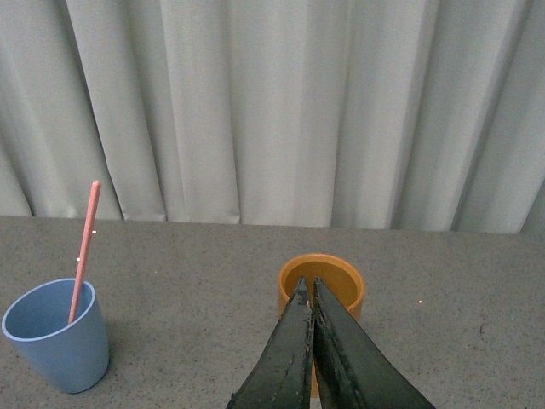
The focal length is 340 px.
<question>distance camera pixel column 61, row 247
Measure in centimeters. Roughly is fine.</question>
<answer>58 cm</answer>
<question>Next: pixel column 282, row 350 or pixel column 529, row 362, which is closer to the camera?</question>
<answer>pixel column 282, row 350</answer>
<question>Pixel column 348, row 283 vs pixel column 430, row 230: is the first one farther from the camera?</question>
<answer>no</answer>
<question>Please tell me the depth of pixel column 342, row 244 as seen from the camera. Measure in centimeters. Roughly is fine.</question>
<answer>58 cm</answer>
<question>Between pixel column 529, row 362 and pixel column 430, row 230, how far is it (centimeters)? Roughly is fine.</question>
<answer>29 cm</answer>
<question>i need the depth for pixel column 346, row 83
Measure in centimeters. Roughly is fine.</question>
<answer>54 cm</answer>
